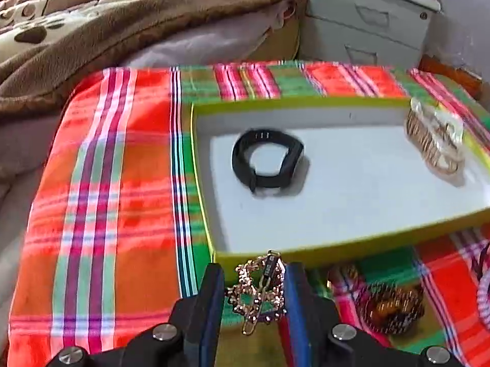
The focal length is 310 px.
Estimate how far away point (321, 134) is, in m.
0.287
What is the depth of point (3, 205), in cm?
31.6
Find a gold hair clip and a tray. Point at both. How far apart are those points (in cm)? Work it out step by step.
Gold hair clip: pixel (257, 292), depth ≈ 13.1 cm
Tray: pixel (359, 249), depth ≈ 18.6 cm
Difference in the image plane ≈ 6.5 cm
Depth difference = 18.6 − 13.1 = 5.5 cm
Straight-line distance = √(difference in the image plane² + depth difference²) = √(6.5² + 5.5²) = 8.5 cm
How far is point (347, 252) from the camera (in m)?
0.186
